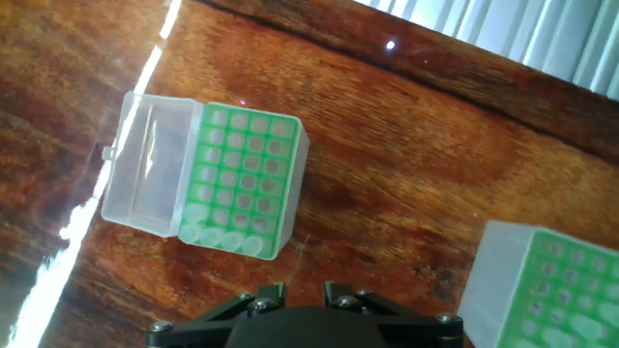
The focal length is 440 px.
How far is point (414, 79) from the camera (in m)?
0.503
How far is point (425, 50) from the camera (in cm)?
50.4
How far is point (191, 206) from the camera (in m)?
0.373
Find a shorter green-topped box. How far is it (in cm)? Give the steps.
Pixel: (209, 189)
Edges: (188, 242), (215, 103)
Span in the image = √((215 - 188)² + (242 - 103)²) = 142 px
Actual span ≈ 12.1 cm
Distance from the camera = focal length × actual span / span in the image = 440 × 12.1 / 142 = 37.5 cm
